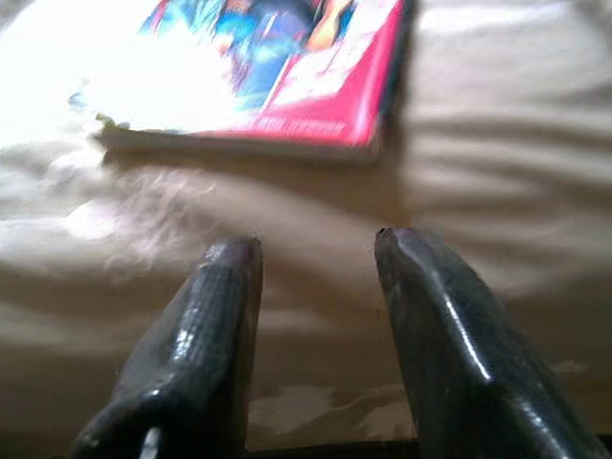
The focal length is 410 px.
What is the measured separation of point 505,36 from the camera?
7.10 inches

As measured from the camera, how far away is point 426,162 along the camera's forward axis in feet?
0.545

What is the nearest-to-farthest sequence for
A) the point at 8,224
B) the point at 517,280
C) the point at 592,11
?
the point at 517,280
the point at 592,11
the point at 8,224

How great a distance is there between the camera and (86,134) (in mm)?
217

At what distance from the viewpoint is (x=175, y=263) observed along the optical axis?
174mm

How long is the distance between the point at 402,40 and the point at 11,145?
0.222 meters

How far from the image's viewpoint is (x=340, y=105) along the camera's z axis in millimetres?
178

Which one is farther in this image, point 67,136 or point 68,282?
point 67,136

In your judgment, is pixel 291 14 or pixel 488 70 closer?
pixel 488 70

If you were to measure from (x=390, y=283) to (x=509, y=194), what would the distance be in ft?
0.296

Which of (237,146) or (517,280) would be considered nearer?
(517,280)

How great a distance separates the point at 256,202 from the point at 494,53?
12.7cm

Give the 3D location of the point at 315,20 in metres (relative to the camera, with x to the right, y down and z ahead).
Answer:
(0.005, -0.112, 0.214)

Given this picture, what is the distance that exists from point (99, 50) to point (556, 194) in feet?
0.929

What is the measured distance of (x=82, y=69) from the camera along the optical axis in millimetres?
258

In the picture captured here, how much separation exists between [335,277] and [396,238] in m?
0.076

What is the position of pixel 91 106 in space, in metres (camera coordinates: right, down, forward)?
(-0.124, -0.071, 0.230)

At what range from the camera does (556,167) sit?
15.4 cm

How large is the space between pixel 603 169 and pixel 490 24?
3.39 inches

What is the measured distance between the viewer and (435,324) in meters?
0.065

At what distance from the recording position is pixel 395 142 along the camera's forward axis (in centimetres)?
17.2

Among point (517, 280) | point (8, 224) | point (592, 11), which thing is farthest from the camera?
point (8, 224)

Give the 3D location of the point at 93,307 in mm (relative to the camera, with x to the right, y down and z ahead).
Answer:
(-97, 35, 183)
